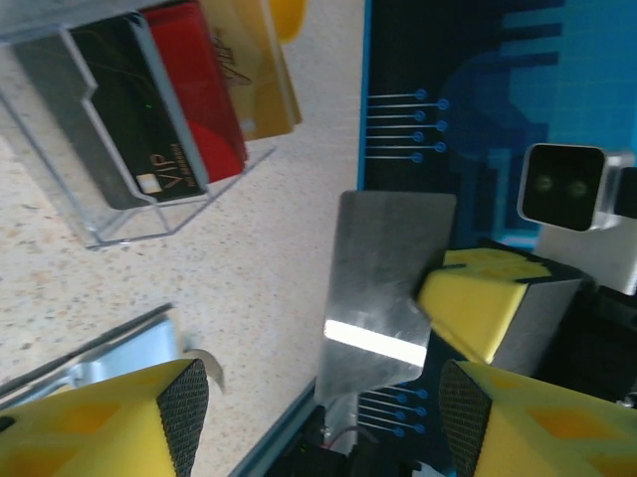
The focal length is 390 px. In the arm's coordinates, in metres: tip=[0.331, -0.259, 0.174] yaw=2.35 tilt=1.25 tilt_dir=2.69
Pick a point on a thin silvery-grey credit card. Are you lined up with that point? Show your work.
Thin silvery-grey credit card: pixel (384, 288)
Spot straight below the gripper: left of the image
Offset right in the image ~ 0.066 m
Offset up in the image ~ 0.005 m
Image right, in the arm's axes = (cos(yaw), sin(yaw)) = (cos(2.35), sin(2.35)) = (-0.703, 0.711)
Image up, in the arm's axes = (-sin(yaw), cos(yaw)) = (-0.711, -0.703)
Move = offset right * image right + offset up * image up = 0.066 * (-0.703, 0.711) + 0.005 * (-0.711, -0.703) = (-0.050, 0.043) m
Target = tip + move = (0.331, -0.259) + (-0.050, 0.043) = (0.281, -0.216) m
Distance to move = sqrt((-0.050)**2 + 0.043**2) = 0.066 m
Lined up (within 0.02 m)? 0.066 >= 0.02, so no
